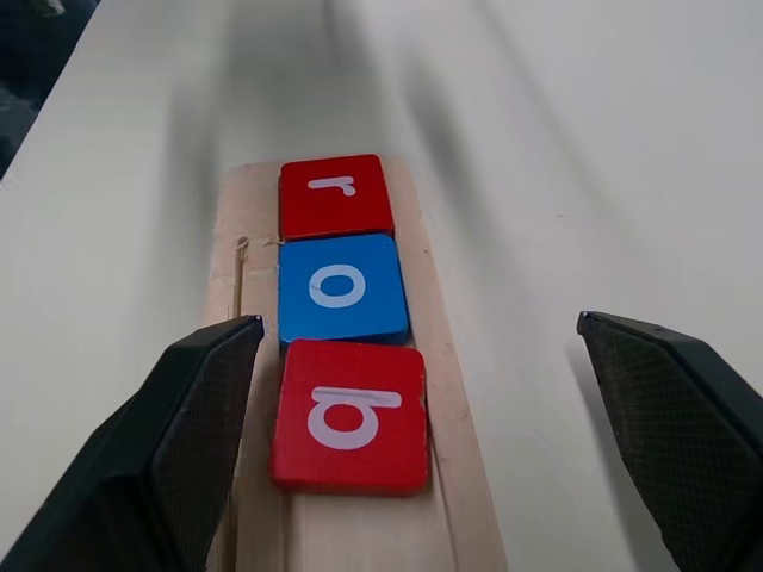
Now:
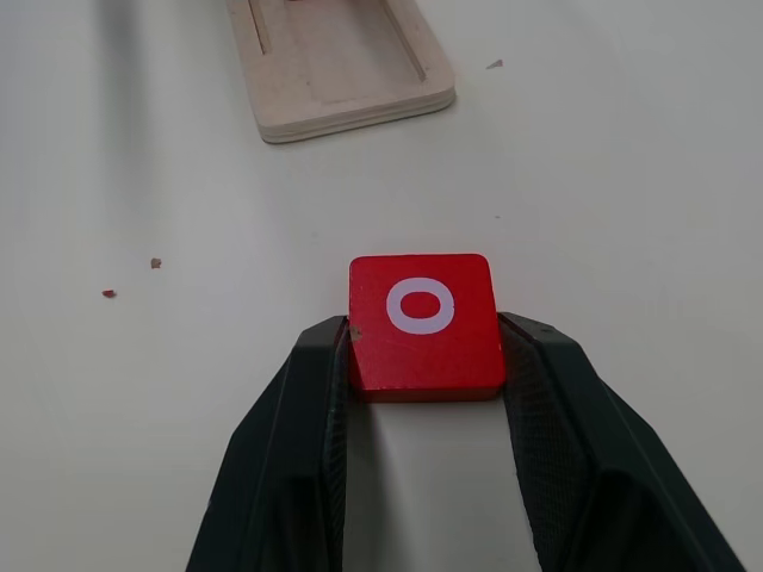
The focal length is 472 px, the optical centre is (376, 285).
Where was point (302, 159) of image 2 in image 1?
out of view
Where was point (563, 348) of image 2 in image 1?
on the gripper
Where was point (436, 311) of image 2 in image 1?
moved
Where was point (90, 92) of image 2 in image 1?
out of view
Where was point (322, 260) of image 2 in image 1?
out of view
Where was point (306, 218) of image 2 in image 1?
out of view
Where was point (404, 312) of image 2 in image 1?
moved
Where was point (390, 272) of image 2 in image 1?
moved
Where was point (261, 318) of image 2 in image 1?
out of view
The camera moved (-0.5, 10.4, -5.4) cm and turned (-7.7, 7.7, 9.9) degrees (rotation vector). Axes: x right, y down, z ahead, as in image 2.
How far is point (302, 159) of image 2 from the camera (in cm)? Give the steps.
Match in image 1: out of view, so can't triangulate
Depth by eye ≈ 13.6 cm
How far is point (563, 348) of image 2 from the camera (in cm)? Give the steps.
Match in image 1: it moves with the camera, so can't triangulate
Depth by eye ≈ 7.7 cm
